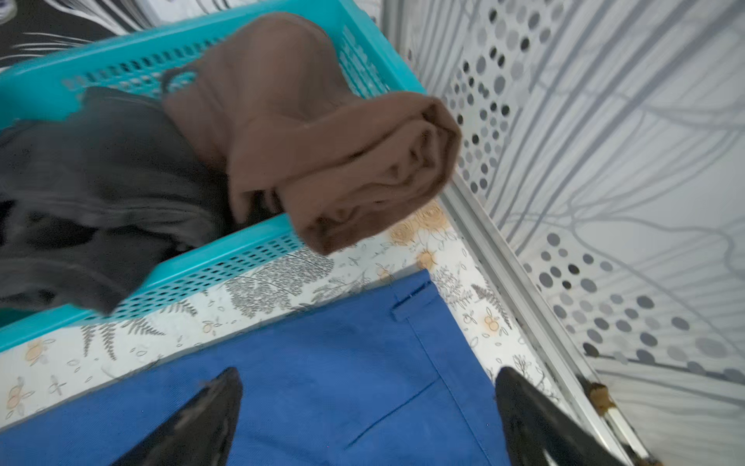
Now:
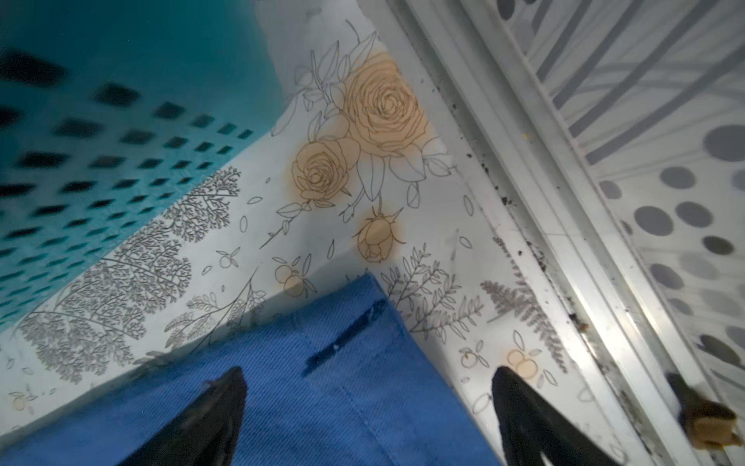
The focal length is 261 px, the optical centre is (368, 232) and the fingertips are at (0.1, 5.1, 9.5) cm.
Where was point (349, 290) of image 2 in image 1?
[416, 273]
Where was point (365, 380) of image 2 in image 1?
[421, 317]
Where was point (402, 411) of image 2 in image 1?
[438, 337]
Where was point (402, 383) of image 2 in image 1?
[438, 323]
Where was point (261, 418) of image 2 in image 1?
[365, 336]
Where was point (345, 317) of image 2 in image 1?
[414, 285]
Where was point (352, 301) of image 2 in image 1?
[418, 277]
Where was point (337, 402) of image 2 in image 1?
[406, 328]
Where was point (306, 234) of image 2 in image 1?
[393, 255]
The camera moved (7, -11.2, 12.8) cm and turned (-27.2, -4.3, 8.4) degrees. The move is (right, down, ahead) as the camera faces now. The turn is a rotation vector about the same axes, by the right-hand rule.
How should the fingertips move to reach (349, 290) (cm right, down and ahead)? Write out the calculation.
In image 1: (416, 273)
Lens distortion: small
With the camera's turn undone = (416, 273) rotated by (27.2, 4.3, -8.4) degrees = (436, 136)
Disparity in y = 136 - 290 = -154 px
Pixels from centre = 136 - 232 = -96 px
Depth = (focal length × move down - pixels from centre × move ahead) / disparity = (261 × (-11.2) - (-96) × 12.8) / (-154) = (-2923.2 - (-1228.8)) / (-154) = -1694.4 / (-154) = 11.0 cm
Right of the camera ≈ -0.8 cm
Down from the camera ≈ 2.2 cm
From the fingertips = (right, down, depth) - fingertips = (-0.8, 2.2, 11.0) - (0.1, 5.1, 9.5) = (-0.9, -2.9, 1.5) cm
Between the fingers? no
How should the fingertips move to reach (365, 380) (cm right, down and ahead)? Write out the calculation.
In image 1: (421, 317)
Lens distortion: small
With the camera's turn undone = (421, 317) rotated by (27.2, 4.3, -8.4) degrees = (443, 181)
Disparity in y = 181 - 380 = -199 px
Pixels from centre = 181 - 232 = -51 px
Depth = (focal length × move down - pixels from centre × move ahead) / disparity = (261 × (-11.2) - (-51) × 12.8) / (-199) = (-2923.2 - (-652.8)) / (-199) = -2270.4 / (-199) = 11.4 cm
Right of the camera ≈ -0.1 cm
Down from the camera ≈ 6.0 cm
From the fingertips = (right, down, depth) - fingertips = (-0.1, 6.0, 11.4) - (0.1, 5.1, 9.5) = (-0.2, 0.9, 1.9) cm
Between the fingers? maybe
